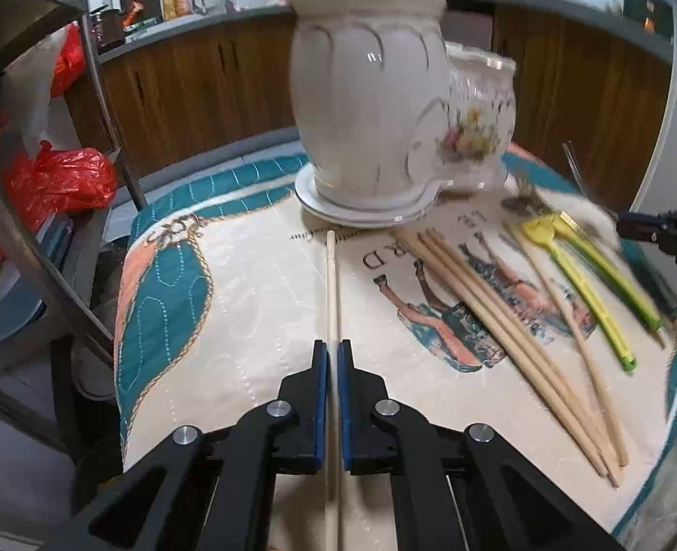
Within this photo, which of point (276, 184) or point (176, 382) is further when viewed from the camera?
point (276, 184)

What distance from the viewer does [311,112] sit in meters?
0.141

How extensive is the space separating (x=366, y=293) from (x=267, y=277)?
2.26 inches

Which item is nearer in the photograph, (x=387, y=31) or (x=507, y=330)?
(x=387, y=31)

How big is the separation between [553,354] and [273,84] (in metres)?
1.566

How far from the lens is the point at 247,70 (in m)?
1.141

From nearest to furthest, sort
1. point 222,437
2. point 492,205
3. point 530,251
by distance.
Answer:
point 222,437, point 530,251, point 492,205

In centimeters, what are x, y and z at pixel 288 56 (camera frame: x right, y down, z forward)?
(-24.0, -108.4, 117.8)

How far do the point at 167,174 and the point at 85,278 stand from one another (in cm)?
127.6

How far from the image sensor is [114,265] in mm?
646

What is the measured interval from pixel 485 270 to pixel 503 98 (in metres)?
0.119

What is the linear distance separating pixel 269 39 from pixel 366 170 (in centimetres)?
144.4

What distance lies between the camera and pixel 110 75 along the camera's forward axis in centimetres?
79.2

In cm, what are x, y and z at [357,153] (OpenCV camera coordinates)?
(1.0, -6.4, 14.9)

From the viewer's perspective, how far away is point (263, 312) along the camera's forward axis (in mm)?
154

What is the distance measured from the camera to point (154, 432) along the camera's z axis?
105 mm

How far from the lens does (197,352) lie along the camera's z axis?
0.447 feet

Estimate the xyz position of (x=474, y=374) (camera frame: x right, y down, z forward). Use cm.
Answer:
(6.5, 4.7, 12.7)

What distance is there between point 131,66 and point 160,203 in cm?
129.8

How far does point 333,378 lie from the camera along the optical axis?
0.123 m

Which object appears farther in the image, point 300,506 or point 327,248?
point 327,248

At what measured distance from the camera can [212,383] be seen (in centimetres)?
12.4

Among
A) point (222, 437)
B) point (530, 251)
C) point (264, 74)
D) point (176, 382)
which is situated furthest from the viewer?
point (264, 74)
